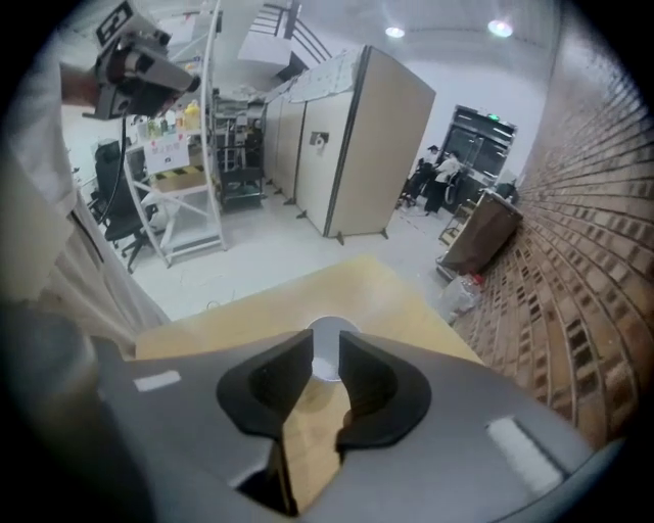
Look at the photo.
From the lens, the point at <359, 154> is about 1.20 meters away.
The vector from the point at <462, 188> to the point at <439, 260> has a length of 3.71 meters.
Going straight from the point at <264, 173> to the point at <393, 310> covers 3.94 meters.
The range from the camera to the point at <197, 293> is 0.96 meters.
In the real scene, the point at <197, 293> and the point at <359, 154> are separated by 1.76 meters, point to point.
Checking the point at <284, 148> against the point at <393, 310>, the one with less depth is the point at <393, 310>.
The point at <439, 260> is at a depth of 1.51 meters.
The camera sees the point at <462, 188> at a depth of 3.33 meters.
